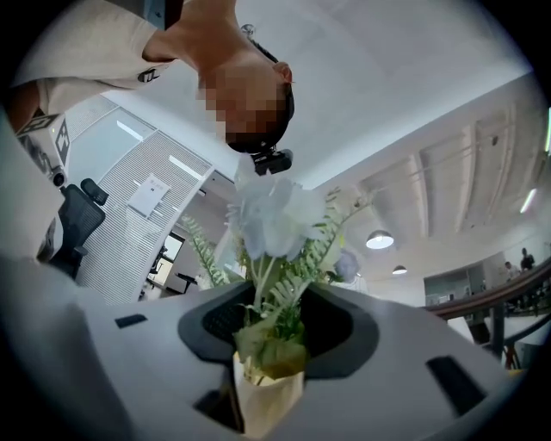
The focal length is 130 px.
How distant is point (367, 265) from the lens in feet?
15.566

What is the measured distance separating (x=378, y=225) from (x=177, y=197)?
4.843 meters

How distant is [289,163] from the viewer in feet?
0.729

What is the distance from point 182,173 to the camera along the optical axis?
1.385 metres

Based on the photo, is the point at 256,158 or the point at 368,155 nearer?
the point at 256,158

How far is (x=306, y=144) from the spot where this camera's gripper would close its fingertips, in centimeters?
262.9

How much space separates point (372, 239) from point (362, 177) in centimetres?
140.9

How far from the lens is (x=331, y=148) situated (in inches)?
61.98

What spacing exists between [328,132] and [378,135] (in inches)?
46.96

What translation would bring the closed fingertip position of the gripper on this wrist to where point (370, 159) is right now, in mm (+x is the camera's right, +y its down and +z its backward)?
(802, -555, -790)

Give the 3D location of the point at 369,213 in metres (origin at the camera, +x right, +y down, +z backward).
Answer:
(2.578, -0.167, -3.129)

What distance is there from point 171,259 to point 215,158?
2791mm

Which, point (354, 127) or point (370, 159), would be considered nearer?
point (370, 159)

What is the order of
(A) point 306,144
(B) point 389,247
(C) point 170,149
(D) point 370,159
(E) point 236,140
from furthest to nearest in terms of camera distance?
1. (B) point 389,247
2. (A) point 306,144
3. (C) point 170,149
4. (D) point 370,159
5. (E) point 236,140

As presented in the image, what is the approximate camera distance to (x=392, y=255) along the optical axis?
159.05 inches

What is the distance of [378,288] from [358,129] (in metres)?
5.572

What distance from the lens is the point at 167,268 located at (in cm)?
268.1

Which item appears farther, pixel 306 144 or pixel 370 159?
pixel 306 144

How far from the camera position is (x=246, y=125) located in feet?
0.651

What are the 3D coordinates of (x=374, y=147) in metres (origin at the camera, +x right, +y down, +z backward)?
(0.845, -0.613, -0.870)

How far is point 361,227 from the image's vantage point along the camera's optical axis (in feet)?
12.246

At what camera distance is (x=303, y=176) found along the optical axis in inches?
70.95

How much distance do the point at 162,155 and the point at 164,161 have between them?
111mm

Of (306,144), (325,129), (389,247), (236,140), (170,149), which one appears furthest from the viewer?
(389,247)

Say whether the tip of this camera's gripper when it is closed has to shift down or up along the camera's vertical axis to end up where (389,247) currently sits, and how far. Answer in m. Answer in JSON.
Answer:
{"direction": "down", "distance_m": 1.099}

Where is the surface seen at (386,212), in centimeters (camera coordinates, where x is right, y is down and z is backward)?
(304.1, -19.0, -293.1)

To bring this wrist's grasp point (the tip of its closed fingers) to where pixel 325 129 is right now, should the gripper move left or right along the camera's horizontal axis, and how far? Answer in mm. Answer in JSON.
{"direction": "right", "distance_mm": 844}
